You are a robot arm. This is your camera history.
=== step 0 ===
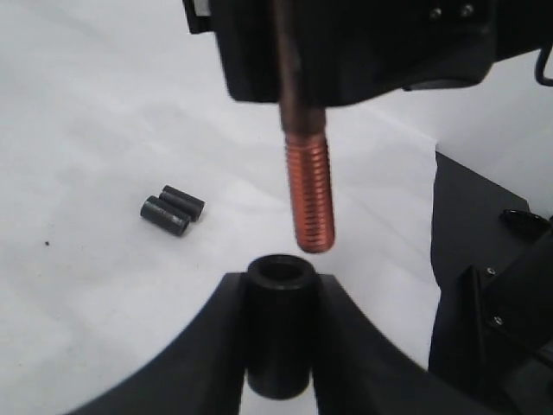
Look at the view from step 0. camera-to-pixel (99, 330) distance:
9.5 inches
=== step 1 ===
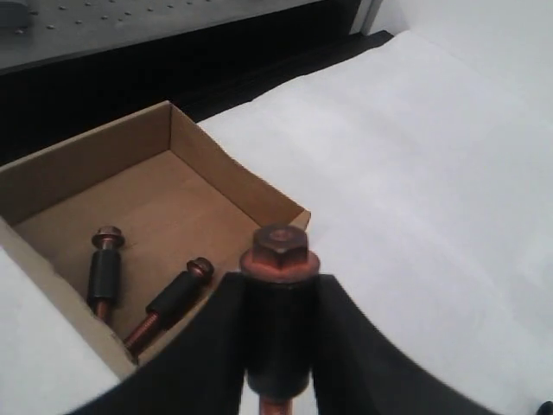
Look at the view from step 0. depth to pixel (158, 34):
22.7 inches
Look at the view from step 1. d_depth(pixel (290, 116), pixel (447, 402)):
15.5 inches
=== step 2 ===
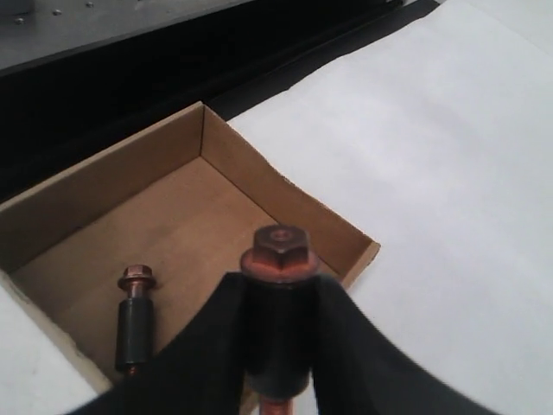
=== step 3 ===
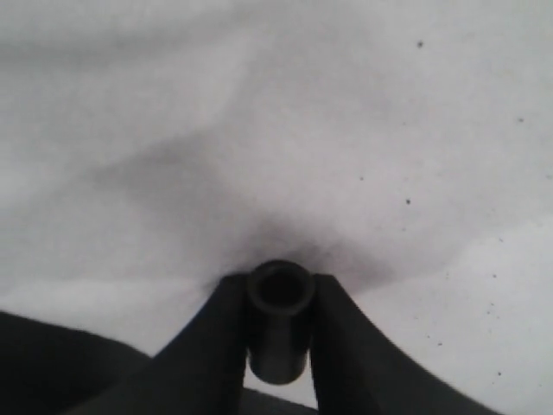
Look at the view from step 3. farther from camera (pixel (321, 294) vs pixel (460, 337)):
pixel (460, 337)
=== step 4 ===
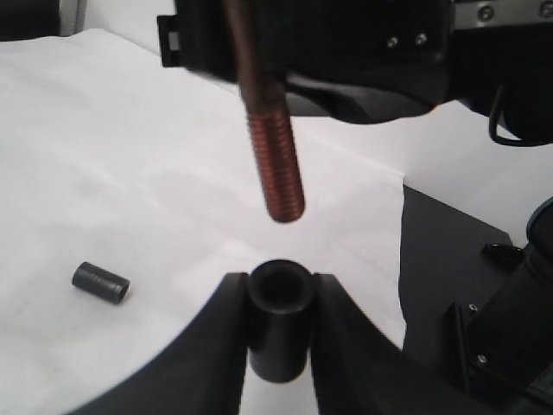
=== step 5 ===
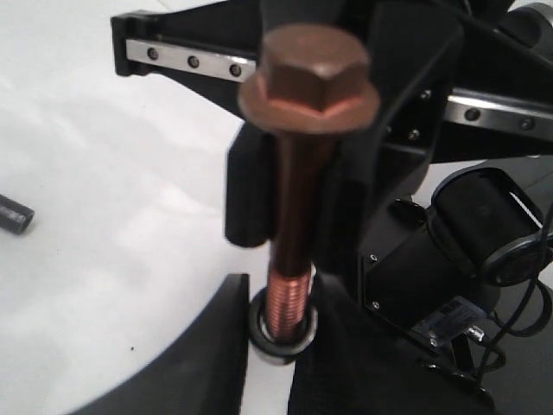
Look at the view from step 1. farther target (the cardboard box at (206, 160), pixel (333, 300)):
the cardboard box at (206, 160)
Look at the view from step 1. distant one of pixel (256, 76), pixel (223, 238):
pixel (256, 76)
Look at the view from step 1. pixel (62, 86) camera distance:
13.5 inches
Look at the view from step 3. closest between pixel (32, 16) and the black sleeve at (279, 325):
pixel (32, 16)
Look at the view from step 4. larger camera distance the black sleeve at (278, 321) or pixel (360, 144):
pixel (360, 144)
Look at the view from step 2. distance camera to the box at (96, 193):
9.9 inches
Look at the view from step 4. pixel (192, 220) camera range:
15.6 inches
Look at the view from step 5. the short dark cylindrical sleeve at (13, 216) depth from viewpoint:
10.0 inches
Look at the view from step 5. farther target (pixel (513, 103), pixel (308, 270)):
pixel (513, 103)
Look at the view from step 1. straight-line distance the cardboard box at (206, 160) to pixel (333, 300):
10.4 inches
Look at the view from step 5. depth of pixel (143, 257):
11.8 inches
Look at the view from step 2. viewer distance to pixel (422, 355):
10.6 inches
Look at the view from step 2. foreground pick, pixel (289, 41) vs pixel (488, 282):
pixel (488, 282)
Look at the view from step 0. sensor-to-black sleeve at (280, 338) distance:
4.1 inches
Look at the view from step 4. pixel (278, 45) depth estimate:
3.7 inches
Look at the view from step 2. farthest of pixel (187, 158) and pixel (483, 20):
pixel (483, 20)
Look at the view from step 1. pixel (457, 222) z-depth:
16.3 inches
